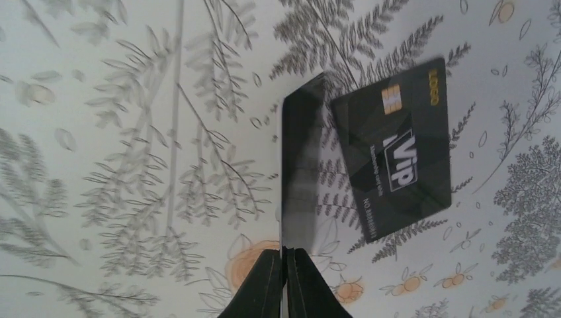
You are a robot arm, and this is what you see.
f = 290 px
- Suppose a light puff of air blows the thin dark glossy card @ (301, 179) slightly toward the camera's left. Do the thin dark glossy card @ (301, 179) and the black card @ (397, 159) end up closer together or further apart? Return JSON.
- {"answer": "further apart"}
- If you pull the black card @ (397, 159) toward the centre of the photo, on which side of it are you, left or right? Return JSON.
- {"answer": "left"}
